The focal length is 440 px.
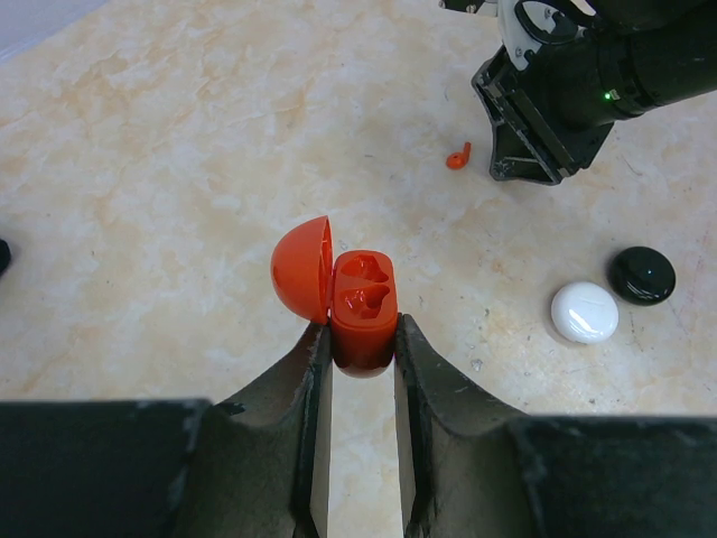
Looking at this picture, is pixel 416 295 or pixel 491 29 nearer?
pixel 416 295

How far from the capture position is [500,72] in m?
0.275

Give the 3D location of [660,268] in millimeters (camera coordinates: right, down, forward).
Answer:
(234, -1, 342)

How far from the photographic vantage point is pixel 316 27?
0.456 metres

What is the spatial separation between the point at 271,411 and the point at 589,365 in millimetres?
331

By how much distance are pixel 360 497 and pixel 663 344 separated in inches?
10.35

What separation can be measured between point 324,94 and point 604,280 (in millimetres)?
306

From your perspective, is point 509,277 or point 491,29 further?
point 491,29

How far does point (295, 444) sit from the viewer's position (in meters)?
0.066

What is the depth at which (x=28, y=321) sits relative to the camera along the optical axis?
356 mm

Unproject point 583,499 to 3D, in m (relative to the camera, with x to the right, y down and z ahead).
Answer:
(0.016, 0.016, 0.031)

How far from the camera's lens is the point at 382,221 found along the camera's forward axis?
381 millimetres

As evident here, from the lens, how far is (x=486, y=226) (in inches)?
14.86

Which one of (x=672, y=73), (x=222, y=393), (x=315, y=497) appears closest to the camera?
(x=315, y=497)

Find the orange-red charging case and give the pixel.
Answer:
[361, 296]

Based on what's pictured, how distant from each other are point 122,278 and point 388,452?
0.851 ft

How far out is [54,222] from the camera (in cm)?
38.6

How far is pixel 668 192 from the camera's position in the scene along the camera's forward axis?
1.267 ft
